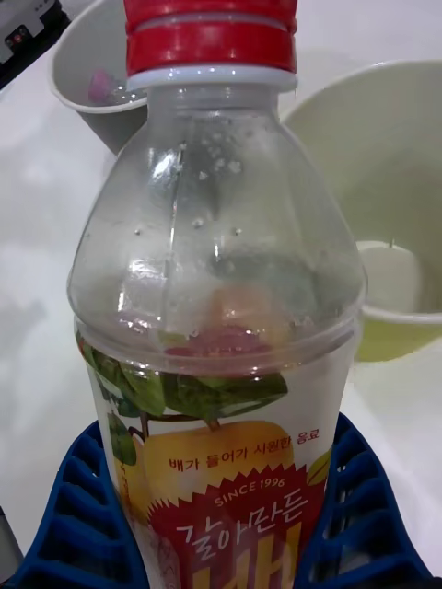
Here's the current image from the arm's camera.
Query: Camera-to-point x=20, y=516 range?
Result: It's roughly 429 millimetres from the lens.
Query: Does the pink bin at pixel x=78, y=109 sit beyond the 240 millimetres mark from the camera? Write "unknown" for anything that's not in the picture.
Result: unknown
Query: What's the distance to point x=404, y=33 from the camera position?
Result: It's about 573 millimetres away.
